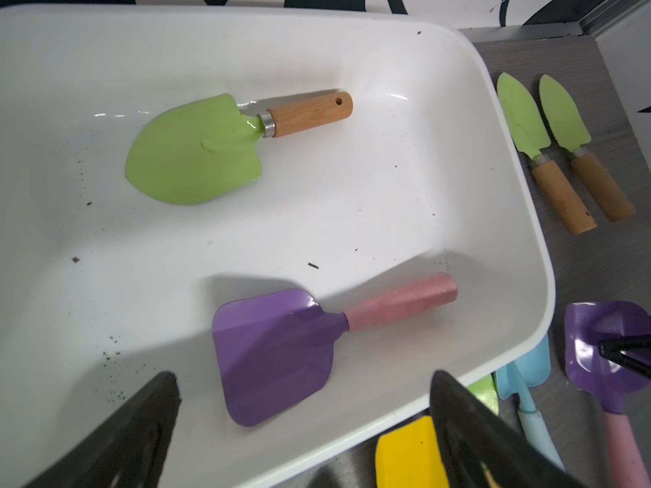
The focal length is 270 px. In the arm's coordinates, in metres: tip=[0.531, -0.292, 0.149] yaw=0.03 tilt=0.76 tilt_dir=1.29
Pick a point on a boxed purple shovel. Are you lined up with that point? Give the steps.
Boxed purple shovel: pixel (270, 355)
Where the gripper would land if lowered vertically: (258, 348)
Gap right in the picture ≈ 0.009 m
Gap up in the picture ≈ -0.004 m
Picture right, in the arm's axes = (cos(yaw), sin(yaw)) = (cos(0.03), sin(0.03)) = (1.000, 0.030)
Picture up, in the arm's axes = (-sin(yaw), cos(yaw)) = (-0.030, 1.000)
Move = gap right × picture right + gap up × picture up = 0.009 × (1.000, 0.030) + (-0.004) × (-0.030, 1.000) = (0.009, -0.004) m
New position = tip + move = (0.531, -0.292) + (0.009, -0.004) = (0.540, -0.296) m
Distance to move = √(0.009² + (-0.004)²) = 0.010 m
Lined up (within 0.02 m)? 0.010 < 0.02, so yes
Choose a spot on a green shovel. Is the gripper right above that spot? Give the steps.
Green shovel: pixel (195, 156)
Where the gripper would land if lowered vertically: (258, 348)
Gap right in the picture ≈ -0.051 m
Gap up in the picture ≈ 0.127 m
Picture right, in the arm's axes = (cos(yaw), sin(yaw)) = (cos(0.03), sin(0.03)) = (1.000, 0.030)
Picture up, in the arm's axes = (-sin(yaw), cos(yaw)) = (-0.030, 1.000)
Move = gap right × picture right + gap up × picture up = -0.051 × (1.000, 0.030) + 0.127 × (-0.030, 1.000) = (-0.055, 0.125) m
New position = tip + move = (0.531, -0.292) + (-0.055, 0.125) = (0.476, -0.167) m
Distance to move = √((-0.055)² + 0.125²) = 0.137 m
Lined up (within 0.02 m)? 0.137 ≥ 0.02, so no
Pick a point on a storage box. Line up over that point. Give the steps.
Storage box: pixel (363, 202)
Where the gripper would land if lowered vertically: (258, 348)
Gap right in the picture ≈ 0.092 m
Gap up in the picture ≈ 0.112 m
Picture right, in the arm's axes = (cos(yaw), sin(yaw)) = (cos(0.03), sin(0.03)) = (1.000, 0.030)
Picture up, in the arm's axes = (-sin(yaw), cos(yaw)) = (-0.030, 1.000)
Move = gap right × picture right + gap up × picture up = 0.092 × (1.000, 0.030) + 0.112 × (-0.030, 1.000) = (0.089, 0.115) m
New position = tip + move = (0.531, -0.292) + (0.089, 0.115) = (0.620, -0.177) m
Distance to move = √(0.089² + 0.115²) = 0.145 m
Lined up to begin with (within 0.02 m)? 0.145 ≥ 0.02, so no
